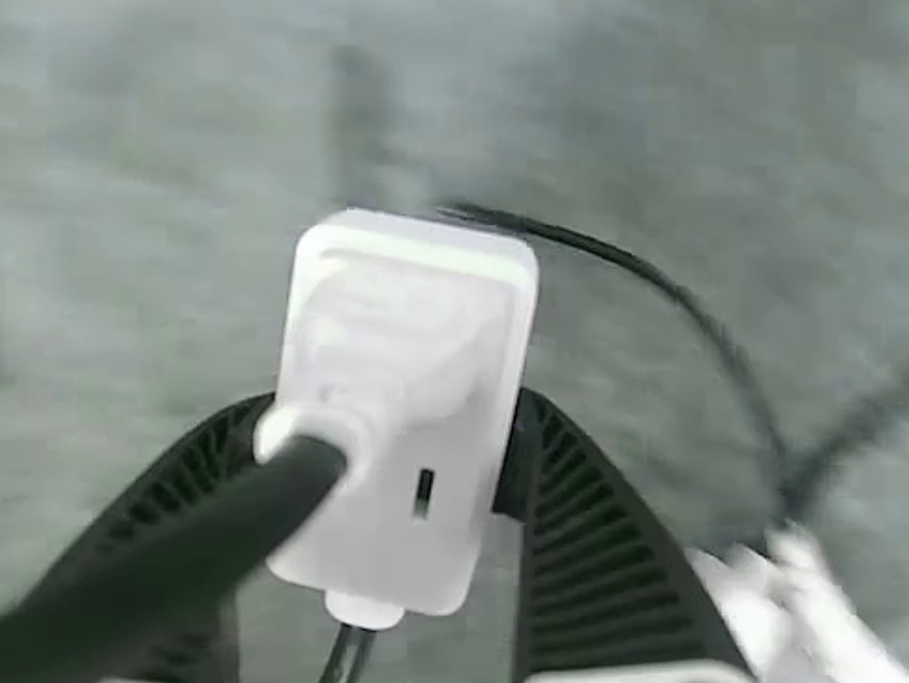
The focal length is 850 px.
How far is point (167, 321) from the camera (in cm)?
19.6
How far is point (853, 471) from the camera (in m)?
0.226
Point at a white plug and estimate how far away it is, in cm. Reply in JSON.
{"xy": [409, 314], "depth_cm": 11.0}
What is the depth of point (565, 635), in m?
0.084
